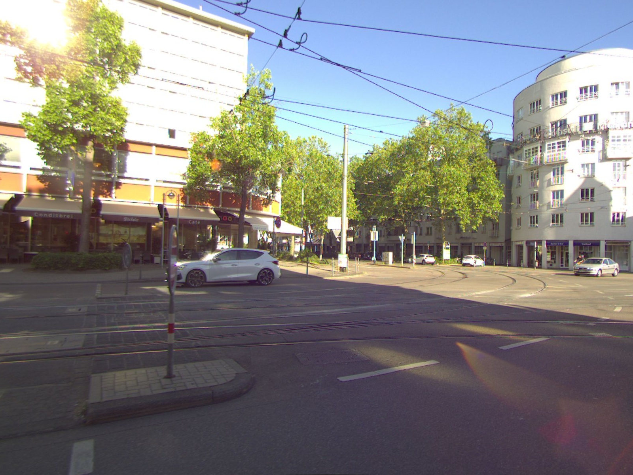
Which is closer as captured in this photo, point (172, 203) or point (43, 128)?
point (43, 128)

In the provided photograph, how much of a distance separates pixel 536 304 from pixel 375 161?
57809mm

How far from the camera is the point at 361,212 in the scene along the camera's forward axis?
67.6 meters

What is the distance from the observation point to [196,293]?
11129mm

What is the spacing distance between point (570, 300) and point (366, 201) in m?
58.3

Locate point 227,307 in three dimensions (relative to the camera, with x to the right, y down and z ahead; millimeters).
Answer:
(-1985, 1512, 8808)

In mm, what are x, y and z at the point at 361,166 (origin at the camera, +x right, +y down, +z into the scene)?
(8112, -12406, 70575)

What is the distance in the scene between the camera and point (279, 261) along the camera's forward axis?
52.1 feet

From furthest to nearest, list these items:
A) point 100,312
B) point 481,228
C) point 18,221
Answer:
point 481,228, point 18,221, point 100,312

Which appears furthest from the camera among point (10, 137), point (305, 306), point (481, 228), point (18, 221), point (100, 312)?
point (481, 228)

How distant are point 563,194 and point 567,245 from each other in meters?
5.91

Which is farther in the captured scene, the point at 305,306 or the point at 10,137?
the point at 10,137

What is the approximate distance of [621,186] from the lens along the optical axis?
43.3 meters

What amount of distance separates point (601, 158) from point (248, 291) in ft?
158

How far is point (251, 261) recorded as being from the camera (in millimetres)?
15325

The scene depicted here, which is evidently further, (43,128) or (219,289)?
(43,128)

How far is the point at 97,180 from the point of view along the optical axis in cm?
2501

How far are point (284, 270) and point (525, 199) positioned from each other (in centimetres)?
4522

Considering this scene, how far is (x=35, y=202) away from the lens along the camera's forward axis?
22227 millimetres

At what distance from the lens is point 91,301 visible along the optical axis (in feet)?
30.8

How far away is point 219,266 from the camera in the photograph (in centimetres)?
1464

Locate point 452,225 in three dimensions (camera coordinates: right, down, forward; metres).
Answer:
(25.14, -2.22, 71.33)

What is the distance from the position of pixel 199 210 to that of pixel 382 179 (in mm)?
44480
